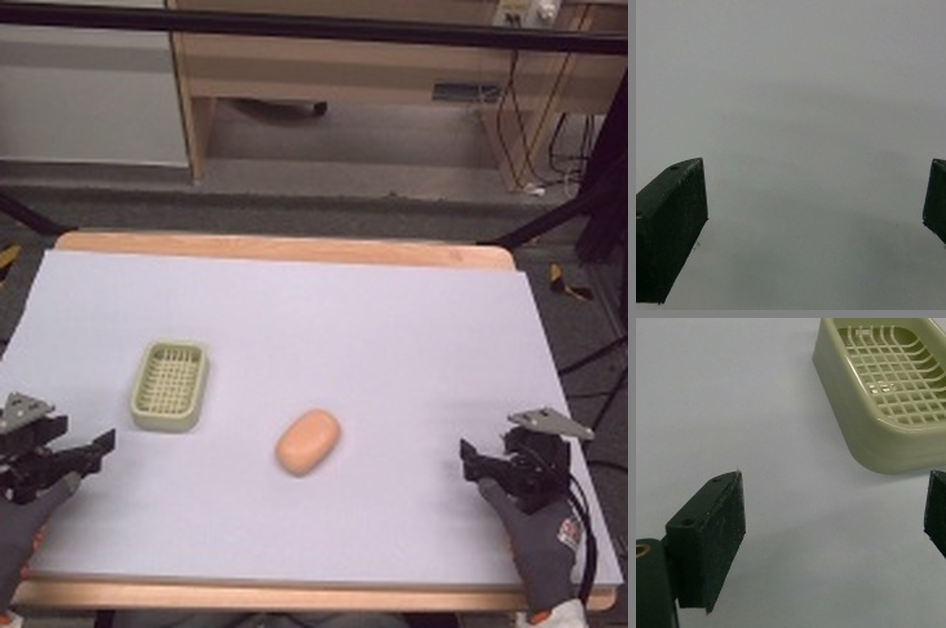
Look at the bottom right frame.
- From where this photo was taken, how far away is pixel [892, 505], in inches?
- 5.8 inches
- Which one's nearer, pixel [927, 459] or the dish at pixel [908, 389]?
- pixel [927, 459]
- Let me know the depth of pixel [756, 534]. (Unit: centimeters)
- 13.5 centimeters
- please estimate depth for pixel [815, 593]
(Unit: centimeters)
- 12.2 centimeters
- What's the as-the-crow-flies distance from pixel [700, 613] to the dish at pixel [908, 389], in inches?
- 6.7 inches
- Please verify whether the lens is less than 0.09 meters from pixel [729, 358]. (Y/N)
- N
